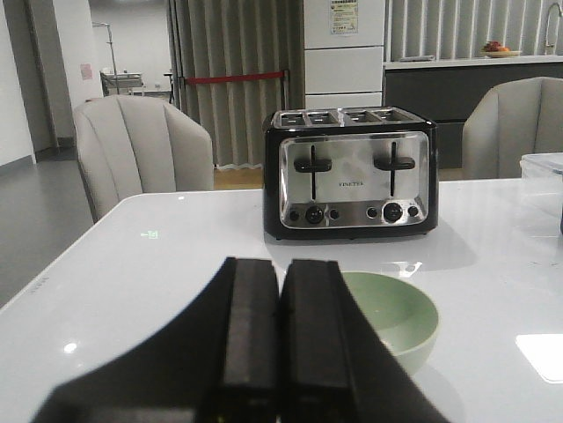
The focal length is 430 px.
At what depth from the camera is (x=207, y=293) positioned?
98 millimetres

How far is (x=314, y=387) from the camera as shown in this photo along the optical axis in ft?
0.236

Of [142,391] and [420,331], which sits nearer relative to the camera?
[142,391]

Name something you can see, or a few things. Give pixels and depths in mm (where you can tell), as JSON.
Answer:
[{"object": "toaster", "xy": [351, 174], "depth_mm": 627}, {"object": "white cabinet", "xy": [343, 46]}]

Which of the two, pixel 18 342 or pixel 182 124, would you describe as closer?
pixel 18 342

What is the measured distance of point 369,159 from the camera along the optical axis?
2.032 ft

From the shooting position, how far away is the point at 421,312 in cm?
39.9

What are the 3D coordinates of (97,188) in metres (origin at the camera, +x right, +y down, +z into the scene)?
(-0.639, -0.013, 1.498)

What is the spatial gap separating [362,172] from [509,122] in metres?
1.287

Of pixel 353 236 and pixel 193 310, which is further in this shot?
pixel 353 236

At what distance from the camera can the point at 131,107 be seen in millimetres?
1617

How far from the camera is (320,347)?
0.080 metres

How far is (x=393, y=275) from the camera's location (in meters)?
0.554

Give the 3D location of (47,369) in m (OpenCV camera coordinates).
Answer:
(-0.222, 0.168, 0.410)

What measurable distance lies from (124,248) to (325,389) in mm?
652

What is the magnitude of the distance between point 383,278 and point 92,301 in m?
0.345

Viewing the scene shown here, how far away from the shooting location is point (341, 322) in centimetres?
8.8

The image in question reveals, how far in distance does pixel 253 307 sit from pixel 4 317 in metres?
0.524
